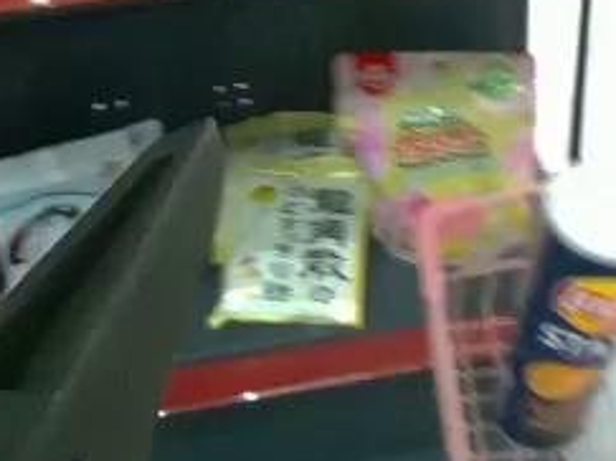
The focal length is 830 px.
Q1. What depth does the camera see pixel (391,130) at in mm? Format: JSON
A1. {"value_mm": 690}

Q2. Estimate the camera's range to pixel (105,132). Give it in mm. Format: JSON
A2. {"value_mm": 856}

Q3. distance pixel (315,72) and pixel (612,454)
Give it in mm. Format: JSON
A3. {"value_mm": 662}

